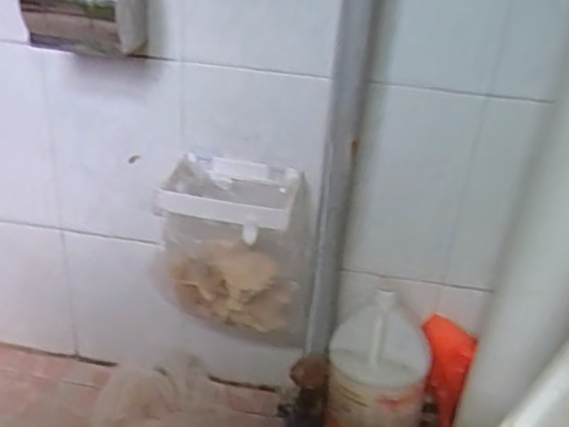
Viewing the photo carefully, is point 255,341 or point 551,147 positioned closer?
point 551,147

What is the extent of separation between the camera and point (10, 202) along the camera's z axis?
0.982 m

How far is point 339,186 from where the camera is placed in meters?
0.819

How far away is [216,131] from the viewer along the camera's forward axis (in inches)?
34.55

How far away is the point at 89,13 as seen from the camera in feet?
2.346

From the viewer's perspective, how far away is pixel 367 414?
88.3 centimetres

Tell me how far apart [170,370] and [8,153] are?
44.7cm

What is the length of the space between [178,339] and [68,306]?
0.669 feet

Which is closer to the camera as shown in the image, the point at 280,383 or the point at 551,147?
the point at 551,147

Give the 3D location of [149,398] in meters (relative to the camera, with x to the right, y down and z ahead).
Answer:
(-0.228, 0.313, 1.013)

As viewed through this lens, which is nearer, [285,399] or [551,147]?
[551,147]

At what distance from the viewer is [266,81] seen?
0.815 meters

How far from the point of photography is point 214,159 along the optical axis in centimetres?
89.4

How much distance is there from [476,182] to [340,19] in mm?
306

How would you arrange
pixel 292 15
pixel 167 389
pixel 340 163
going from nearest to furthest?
1. pixel 340 163
2. pixel 292 15
3. pixel 167 389

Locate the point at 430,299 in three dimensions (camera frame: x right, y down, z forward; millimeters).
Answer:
(225, 132, 929)

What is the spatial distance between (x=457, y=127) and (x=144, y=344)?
646mm

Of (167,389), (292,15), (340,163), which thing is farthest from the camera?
(167,389)

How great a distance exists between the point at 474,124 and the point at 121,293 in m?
0.633

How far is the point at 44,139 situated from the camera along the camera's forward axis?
0.925 metres

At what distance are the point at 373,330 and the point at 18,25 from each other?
2.118ft

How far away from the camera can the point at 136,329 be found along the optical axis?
1.058 m

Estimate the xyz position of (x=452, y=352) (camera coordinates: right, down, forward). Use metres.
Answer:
(0.243, 0.202, 0.876)
